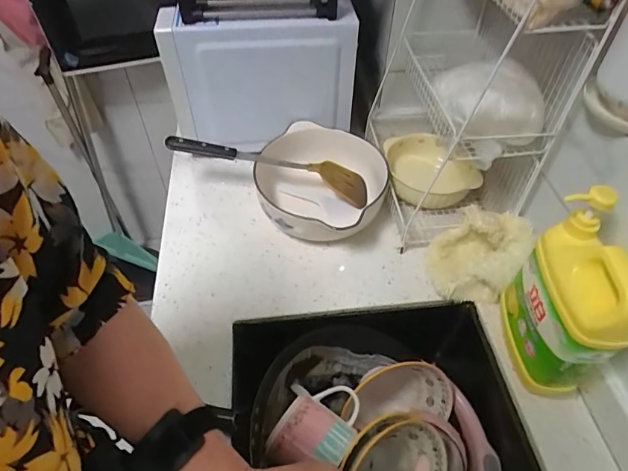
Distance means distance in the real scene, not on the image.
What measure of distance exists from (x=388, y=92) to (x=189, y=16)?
1.361 feet

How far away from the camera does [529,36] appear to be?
0.471 metres

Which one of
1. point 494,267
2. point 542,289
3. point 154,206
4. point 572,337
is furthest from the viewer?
point 154,206

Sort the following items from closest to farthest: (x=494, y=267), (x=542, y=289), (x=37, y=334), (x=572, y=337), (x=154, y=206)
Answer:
(x=37, y=334), (x=572, y=337), (x=542, y=289), (x=494, y=267), (x=154, y=206)

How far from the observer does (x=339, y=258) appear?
703 mm

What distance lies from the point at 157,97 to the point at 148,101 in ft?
0.122

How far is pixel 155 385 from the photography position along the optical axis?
1.083 ft

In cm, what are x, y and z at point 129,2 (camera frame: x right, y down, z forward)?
(-41.1, -51.9, 96.2)

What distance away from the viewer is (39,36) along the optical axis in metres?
1.088

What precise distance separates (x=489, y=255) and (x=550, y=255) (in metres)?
0.160

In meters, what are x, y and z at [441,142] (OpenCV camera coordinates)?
(0.233, -0.170, 0.792)

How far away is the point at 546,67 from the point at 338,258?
0.389 meters

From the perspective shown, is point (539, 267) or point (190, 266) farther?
point (190, 266)

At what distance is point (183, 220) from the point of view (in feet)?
2.479

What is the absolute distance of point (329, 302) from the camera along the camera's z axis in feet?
2.125

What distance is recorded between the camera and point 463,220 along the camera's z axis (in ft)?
2.226

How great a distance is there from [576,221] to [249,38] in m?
0.551

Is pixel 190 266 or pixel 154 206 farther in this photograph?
pixel 154 206

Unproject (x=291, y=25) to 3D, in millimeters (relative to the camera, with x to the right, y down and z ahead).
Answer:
(-36, -336, 690)

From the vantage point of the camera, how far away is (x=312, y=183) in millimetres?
770

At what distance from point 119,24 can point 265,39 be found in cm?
48.8

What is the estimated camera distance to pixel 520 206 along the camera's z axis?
0.678m

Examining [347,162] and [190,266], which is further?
[347,162]
